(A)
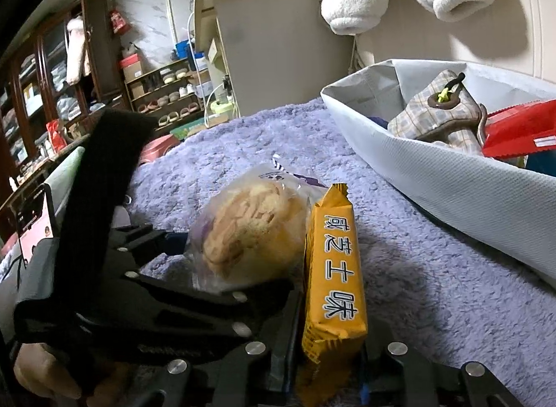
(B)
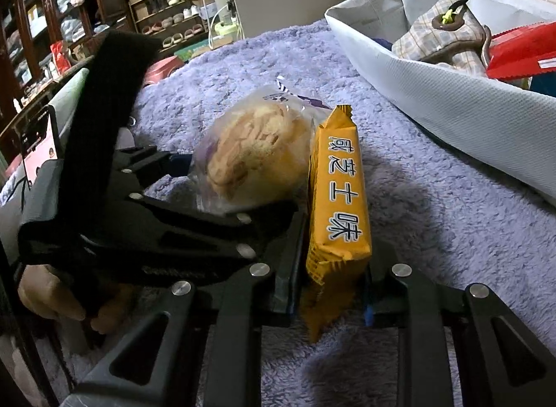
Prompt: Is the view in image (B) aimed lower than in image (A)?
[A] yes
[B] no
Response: [A] yes

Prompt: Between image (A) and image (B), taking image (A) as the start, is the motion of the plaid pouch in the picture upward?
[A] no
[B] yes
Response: [B] yes

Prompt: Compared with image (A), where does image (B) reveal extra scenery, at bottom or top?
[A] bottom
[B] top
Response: [A] bottom

